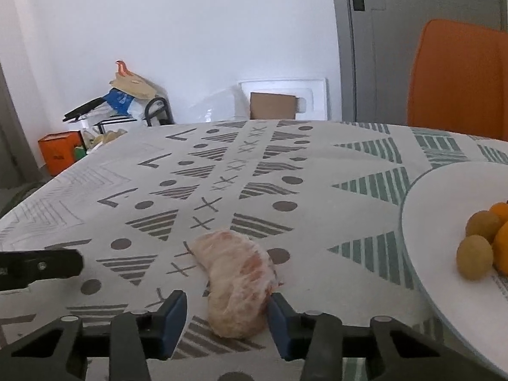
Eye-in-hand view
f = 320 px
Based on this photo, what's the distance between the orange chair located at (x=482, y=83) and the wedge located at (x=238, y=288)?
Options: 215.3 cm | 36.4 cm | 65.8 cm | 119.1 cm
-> 65.8 cm
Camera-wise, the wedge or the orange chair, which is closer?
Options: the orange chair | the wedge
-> the wedge
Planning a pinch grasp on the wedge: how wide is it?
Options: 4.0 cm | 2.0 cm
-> 4.0 cm
